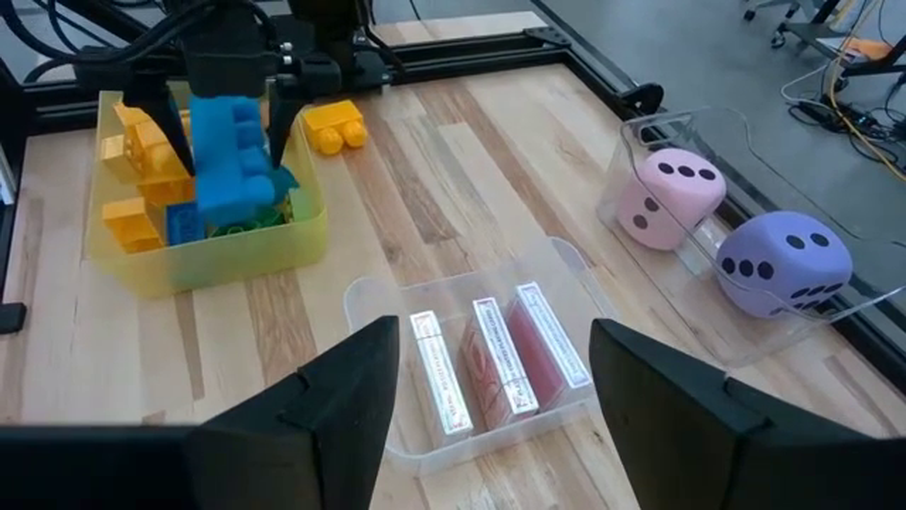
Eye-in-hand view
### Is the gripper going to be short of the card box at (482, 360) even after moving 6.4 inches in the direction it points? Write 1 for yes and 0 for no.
1

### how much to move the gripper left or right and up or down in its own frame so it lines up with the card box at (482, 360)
right by 0.4 inches and down by 5.5 inches

